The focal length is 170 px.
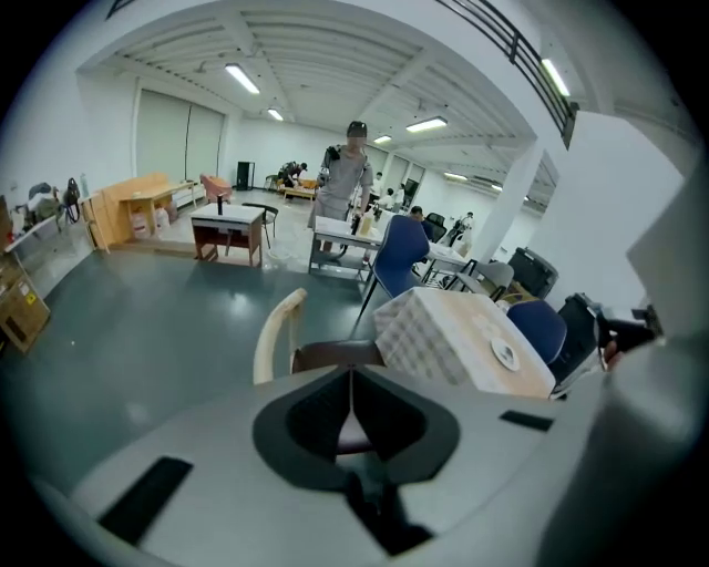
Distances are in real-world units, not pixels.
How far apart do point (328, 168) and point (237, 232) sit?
1115 millimetres

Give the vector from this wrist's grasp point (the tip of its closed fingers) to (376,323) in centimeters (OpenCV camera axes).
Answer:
(12.1, 15.4, 71.7)

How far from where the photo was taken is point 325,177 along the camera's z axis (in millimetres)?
1427

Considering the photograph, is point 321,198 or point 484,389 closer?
point 484,389

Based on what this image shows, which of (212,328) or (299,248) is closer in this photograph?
(212,328)

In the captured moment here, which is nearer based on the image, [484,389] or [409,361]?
[484,389]

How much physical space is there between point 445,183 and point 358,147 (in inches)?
226.23

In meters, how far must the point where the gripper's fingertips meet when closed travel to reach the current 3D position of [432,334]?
0.499

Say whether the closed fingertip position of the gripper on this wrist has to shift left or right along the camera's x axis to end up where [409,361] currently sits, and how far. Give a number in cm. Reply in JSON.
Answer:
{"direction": "right", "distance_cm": 21.6}

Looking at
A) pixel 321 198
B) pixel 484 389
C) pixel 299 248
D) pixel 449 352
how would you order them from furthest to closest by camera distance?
pixel 299 248, pixel 321 198, pixel 449 352, pixel 484 389

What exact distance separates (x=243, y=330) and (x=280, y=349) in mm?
282

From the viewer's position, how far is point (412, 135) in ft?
11.087

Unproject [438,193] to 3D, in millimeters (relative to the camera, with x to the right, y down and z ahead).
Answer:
(3259, -3363, 5373)

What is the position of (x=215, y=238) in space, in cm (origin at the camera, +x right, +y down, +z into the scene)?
(-135.0, -44.6, 137.2)

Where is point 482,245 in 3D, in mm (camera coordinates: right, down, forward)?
(1670, -481, 1770)

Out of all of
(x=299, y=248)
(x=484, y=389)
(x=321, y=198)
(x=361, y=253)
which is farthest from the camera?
(x=361, y=253)

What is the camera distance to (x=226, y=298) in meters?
1.089

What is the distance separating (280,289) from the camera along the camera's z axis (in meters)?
1.332

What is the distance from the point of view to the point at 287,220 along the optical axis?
10.710 ft

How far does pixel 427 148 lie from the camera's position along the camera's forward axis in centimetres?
374.5

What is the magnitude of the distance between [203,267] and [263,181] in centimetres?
502.0

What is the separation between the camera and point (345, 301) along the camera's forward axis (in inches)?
56.79

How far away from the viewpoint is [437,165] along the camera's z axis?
4.652 m

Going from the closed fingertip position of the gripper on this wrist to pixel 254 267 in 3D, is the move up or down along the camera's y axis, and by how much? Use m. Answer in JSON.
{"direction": "up", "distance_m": 0.203}

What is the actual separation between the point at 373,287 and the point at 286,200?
4.601 meters

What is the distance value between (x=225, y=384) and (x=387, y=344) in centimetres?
85.6

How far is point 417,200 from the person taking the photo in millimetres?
5536
